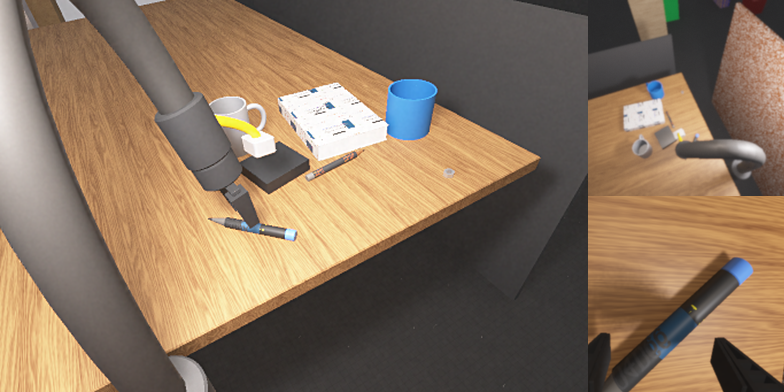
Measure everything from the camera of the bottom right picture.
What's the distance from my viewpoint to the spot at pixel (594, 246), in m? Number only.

0.082

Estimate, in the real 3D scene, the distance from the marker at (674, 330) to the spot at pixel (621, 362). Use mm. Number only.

39

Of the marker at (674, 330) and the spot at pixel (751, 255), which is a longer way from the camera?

spot at pixel (751, 255)

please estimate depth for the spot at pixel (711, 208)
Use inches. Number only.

4.4

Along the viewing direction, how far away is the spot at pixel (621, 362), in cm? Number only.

9.9

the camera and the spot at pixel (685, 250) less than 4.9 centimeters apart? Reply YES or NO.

NO

